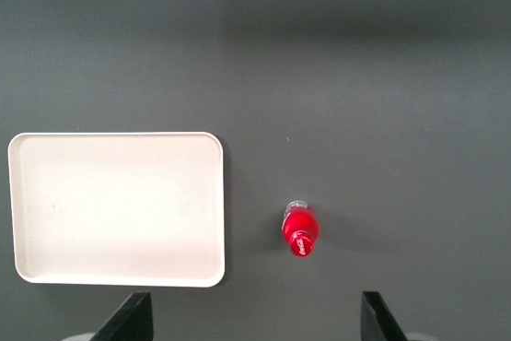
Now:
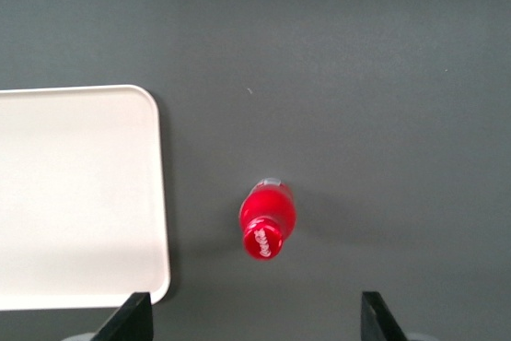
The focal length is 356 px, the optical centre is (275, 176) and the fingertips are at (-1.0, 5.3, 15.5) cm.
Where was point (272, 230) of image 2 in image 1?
[307, 239]
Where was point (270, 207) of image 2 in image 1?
[304, 225]
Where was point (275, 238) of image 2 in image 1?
[309, 244]
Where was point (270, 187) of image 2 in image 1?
[300, 209]
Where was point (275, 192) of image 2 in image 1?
[304, 212]
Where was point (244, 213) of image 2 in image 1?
[286, 227]
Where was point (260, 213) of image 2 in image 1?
[298, 228]
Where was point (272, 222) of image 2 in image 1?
[306, 234]
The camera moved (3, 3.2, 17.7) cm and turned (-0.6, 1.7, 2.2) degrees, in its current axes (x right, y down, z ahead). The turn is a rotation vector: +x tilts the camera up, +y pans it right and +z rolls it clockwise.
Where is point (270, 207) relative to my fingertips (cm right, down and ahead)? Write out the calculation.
Same point in image 1: (304, 225)
Lens distortion: small
Corrected for the turn = (304, 225) rotated by (0.6, -1.7, -2.2) degrees = (295, 220)
Disparity in x = 295 - 270 = 25 px
Pixels from centre = 295 - 275 = 20 px
Depth = (focal length × move right - pixels from centre × move ahead) / disparity = (356 × 3 - 20 × 17.7) / 25 = (1068 - 354) / 25 = 714 / 25 = 28.6 cm
Right of the camera = (x - centre x) × depth / focal length = (270 - 275) × 28.6 / 356 = -0.4 cm
Down from the camera = (y - centre y) × depth / focal length = (207 - 176) × 28.6 / 356 = 2.5 cm
Offset = (right, down, depth) - fingertips = (-0.4, 2.5, 28.6) - (-1.0, 5.3, 15.5) = (0.6, -2.8, 13.1) cm
Would the fingertips close on that exact spot? no
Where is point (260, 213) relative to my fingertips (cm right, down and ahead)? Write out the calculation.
Same point in image 1: (298, 228)
Lens distortion: small
Corrected for the turn = (298, 228) rotated by (0.6, -1.7, -2.2) degrees = (289, 223)
Disparity in x = 289 - 260 = 29 px
Pixels from centre = 289 - 275 = 14 px
Depth = (focal length × move right - pixels from centre × move ahead) / disparity = (356 × 3 - 14 × 17.7) / 29 = (1068 - 247.8) / 29 = 820.2 / 29 = 28.3 cm
Right of the camera = (x - centre x) × depth / focal length = (260 - 275) × 28.3 / 356 = -1.2 cm
Down from the camera = (y - centre y) × depth / focal length = (213 - 176) × 28.3 / 356 = 2.9 cm
Offset = (right, down, depth) - fingertips = (-1.2, 2.9, 28.3) - (-1.0, 5.3, 15.5) = (-0.2, -2.4, 12.8) cm
Would the fingertips close on that exact spot? no
